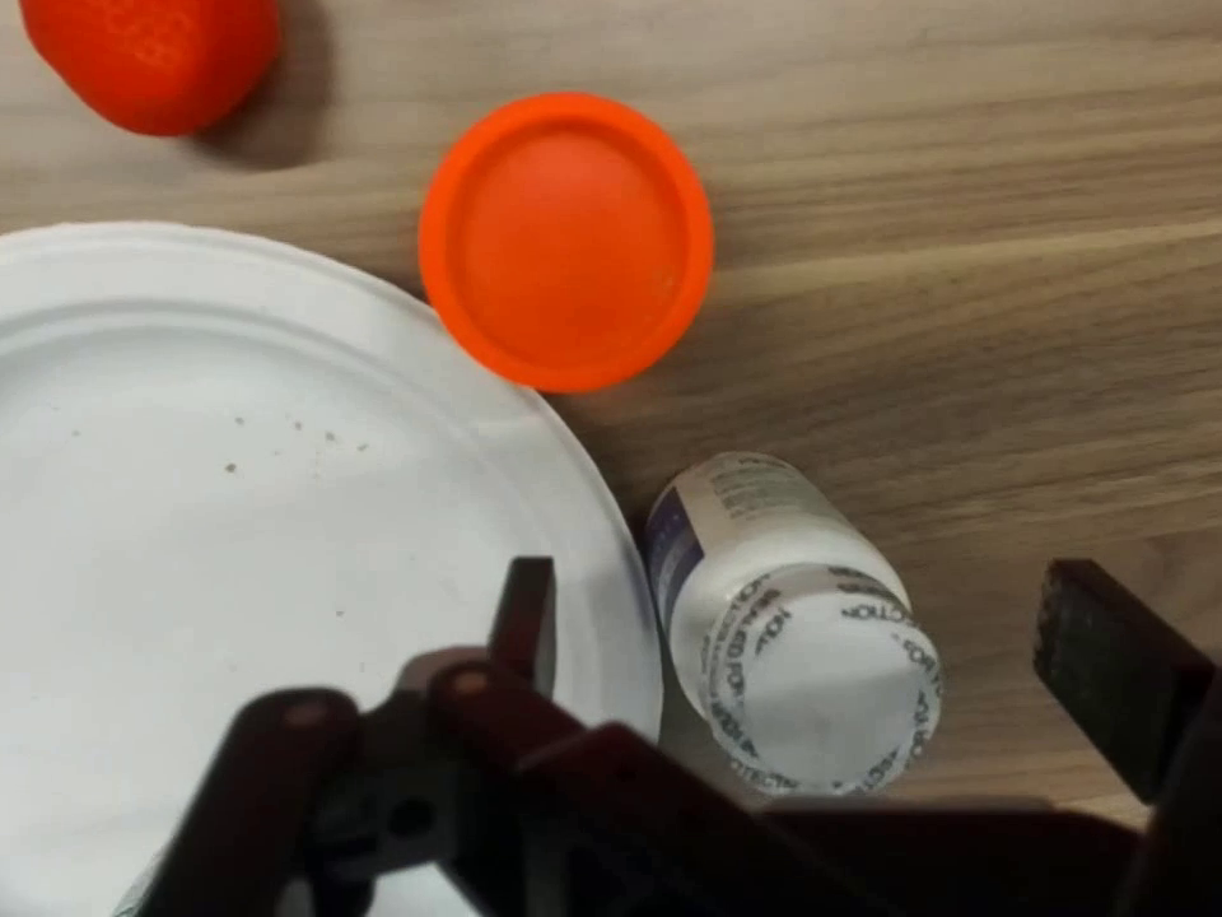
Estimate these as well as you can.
**Question:** Which side should I shove the plate at x=126, y=534 from, right or left, so it slides out of the frame across the closer side edge?
**Answer:** right

**Question:** With the gripper at the image centre, which of its sides is more likely to bump the worktop at x=1080, y=279, right or left?
**Answer:** right

**Question:** Does nudging the worktop at x=1080, y=279 on its left side, as the camera sees it, move it closer or farther, relative to the upright white bottle at x=801, y=623?
**Answer:** farther

